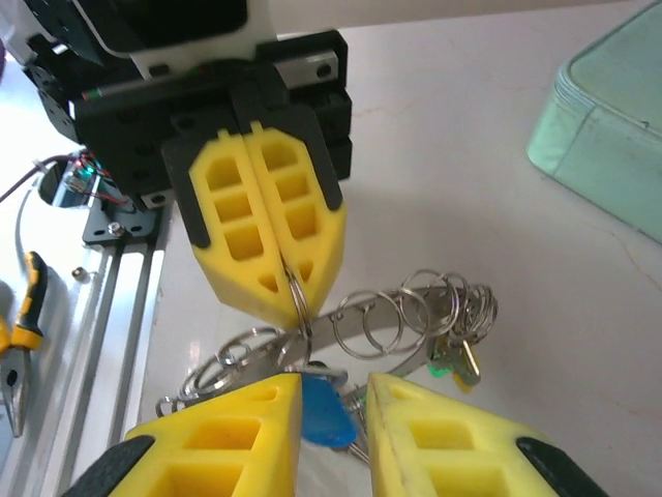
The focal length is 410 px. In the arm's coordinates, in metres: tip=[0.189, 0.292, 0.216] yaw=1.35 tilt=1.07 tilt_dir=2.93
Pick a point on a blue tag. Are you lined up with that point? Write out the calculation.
Blue tag: at (326, 414)
Where the gripper would land if lowered vertically: (336, 429)
Offset right in the picture ≈ -0.003 m
Offset up in the picture ≈ 0.003 m
Picture right, in the arm's axes = (cos(yaw), sin(yaw)) = (cos(1.35), sin(1.35)) = (0.219, 0.976)
Picture up, in the arm's axes = (-sin(yaw), cos(yaw)) = (-0.976, 0.219)
Move = offset right · picture right + offset up · picture up = -0.003 · (0.219, 0.976) + 0.003 · (-0.976, 0.219) = (-0.004, -0.002) m
Goal = tip + move = (0.189, 0.292) + (-0.004, -0.002) = (0.185, 0.290) m
Distance to move = √((-0.004)² + (-0.002)²) = 0.004 m
Lined up (within 0.02 m)? 0.004 < 0.02, so yes
